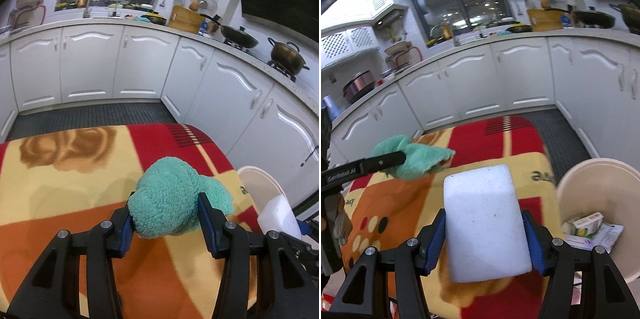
Operator: Let me know the depth of the fluffy teal cloth near column 172, row 196. Use centimetres. Reply in plain English.
Robot: 8.8 cm, roughly.
Operator: Looking at this photo, what's the depth of the dark ribbed floor mat near column 91, row 118, in centimetres? Reply in plain English.
Robot: That's 106.3 cm.
Operator: Distance of pixel column 184, row 118 relative to the fluffy teal cloth near column 172, row 196, in centimetres? Reply in plain English.
Robot: Looks like 108.3 cm.
Operator: What depth does the camera see pixel column 206, row 264 at, in centimetres? Reply in plain English.
Robot: Looks like 15.3 cm.
Operator: Estimate how far from the lens the blanket-covered table near column 47, row 186 is. Use centimetres. Reply in plain English.
Robot: Approximately 16.8 cm.
